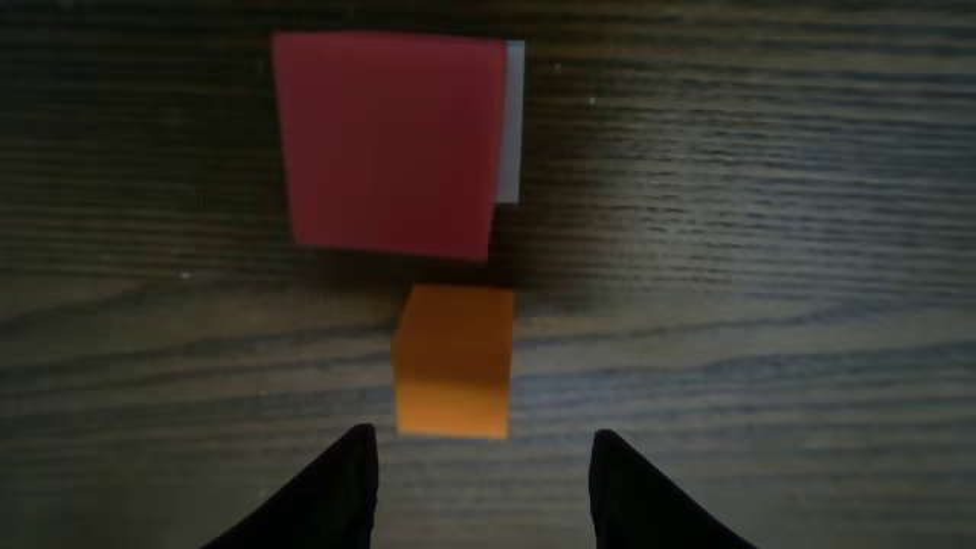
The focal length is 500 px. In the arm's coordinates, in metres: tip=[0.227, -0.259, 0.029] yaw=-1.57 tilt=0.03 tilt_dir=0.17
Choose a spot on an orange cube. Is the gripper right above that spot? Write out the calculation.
Orange cube: pixel (452, 340)
Spot straight below the gripper: (482, 417)
Offset right in the picture ≈ -0.007 m
Offset up in the picture ≈ 0.016 m
Picture right, in the arm's axes = (cos(yaw), sin(yaw)) = (cos(-1.57), sin(-1.57)) = (0.001, -1.000)
Picture up, in the arm's axes = (-sin(yaw), cos(yaw)) = (1.000, 0.001)
Move = offset right × picture right + offset up × picture up = -0.007 × (0.001, -1.000) + 0.016 × (1.000, 0.001) = (0.016, 0.007) m
Target = tip + move = (0.227, -0.259) + (0.016, 0.007) = (0.243, -0.252) m
Length of the move = √(0.016² + 0.007²) = 0.017 m
Lined up (within 0.02 m)? 0.017 < 0.02, so yes
